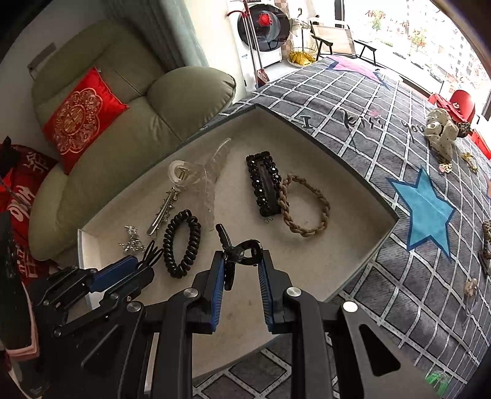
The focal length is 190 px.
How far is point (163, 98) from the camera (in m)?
0.488
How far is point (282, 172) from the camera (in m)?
0.194
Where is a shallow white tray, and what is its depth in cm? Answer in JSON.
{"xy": [319, 263], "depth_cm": 14.6}
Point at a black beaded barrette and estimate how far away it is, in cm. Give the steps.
Location: (264, 176)
Opposite edges: (253, 187), (281, 180)
Size in the image = sqrt((281 - 253)**2 + (187 - 180)**2) = 29 px
Real size ~ 2.8 cm
Distance = focal length * real size / size in the image = 190 * 2.8 / 29 = 18.3 cm
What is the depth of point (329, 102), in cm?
24.6
